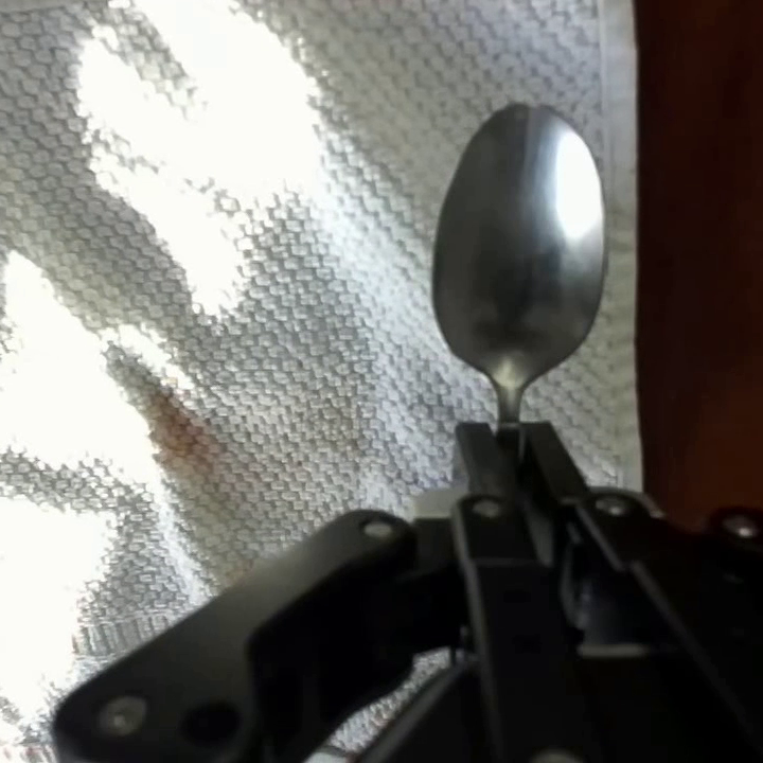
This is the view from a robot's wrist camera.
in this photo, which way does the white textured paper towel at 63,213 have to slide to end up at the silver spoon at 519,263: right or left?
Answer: right
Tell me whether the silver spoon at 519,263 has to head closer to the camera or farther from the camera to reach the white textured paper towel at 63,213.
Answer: farther
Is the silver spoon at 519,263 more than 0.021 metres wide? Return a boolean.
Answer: true
